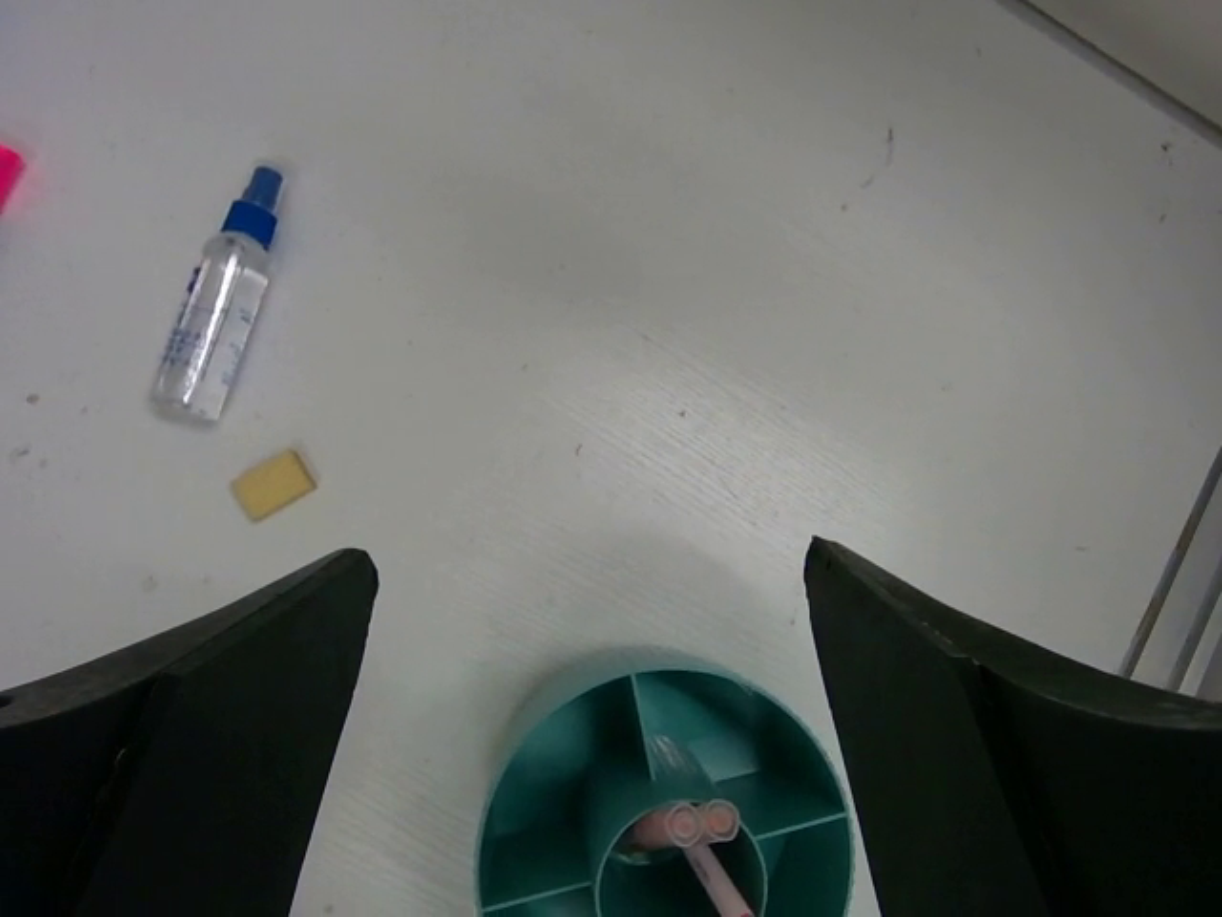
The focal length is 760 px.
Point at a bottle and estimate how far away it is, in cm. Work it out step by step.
Position in the image: (226, 287)
Edges: (182, 414), (268, 167)
Apparent span = √((268 - 182)² + (414 - 167)²) = 262 px
Physical span ≈ 12.9 cm
Depth = focal length × physical span / apparent span = 760 × 12.9 / 262 = 37.4 cm
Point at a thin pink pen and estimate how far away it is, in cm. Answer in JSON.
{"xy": [718, 879], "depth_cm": 27.6}
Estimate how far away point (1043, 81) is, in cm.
45.0
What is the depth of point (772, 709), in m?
0.310
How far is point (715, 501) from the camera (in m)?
0.401
